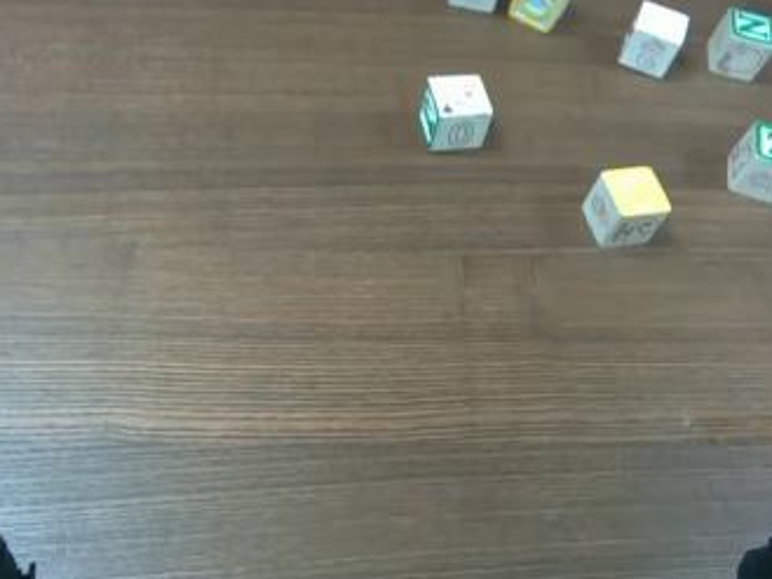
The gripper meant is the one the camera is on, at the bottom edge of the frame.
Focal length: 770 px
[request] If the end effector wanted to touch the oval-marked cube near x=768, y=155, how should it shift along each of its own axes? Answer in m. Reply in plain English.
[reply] The gripper should go 0.210m to the right, 0.038m down and 0.348m forward.
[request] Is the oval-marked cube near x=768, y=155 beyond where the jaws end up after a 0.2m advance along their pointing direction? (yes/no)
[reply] yes
